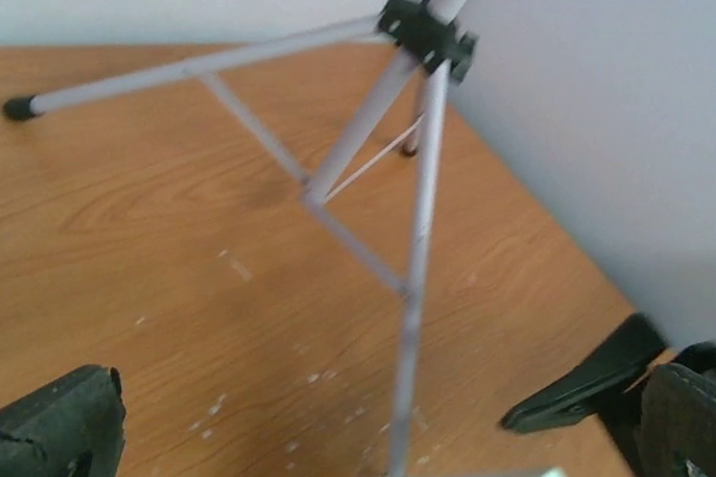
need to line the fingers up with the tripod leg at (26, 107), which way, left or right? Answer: Confirmed: left.
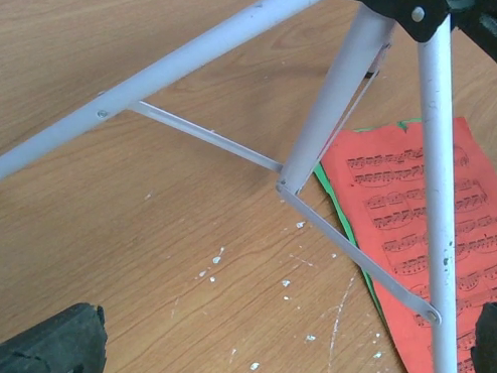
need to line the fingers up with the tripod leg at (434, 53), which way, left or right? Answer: Confirmed: right.
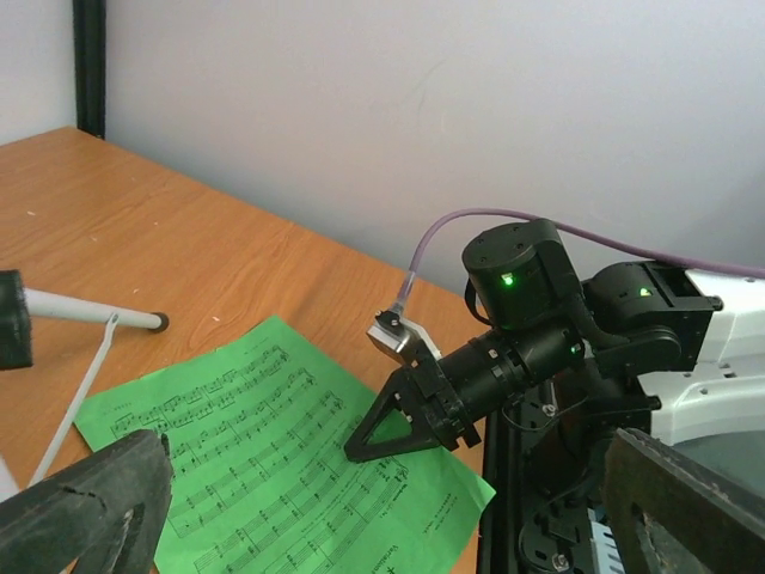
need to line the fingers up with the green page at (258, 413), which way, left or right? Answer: Confirmed: left.
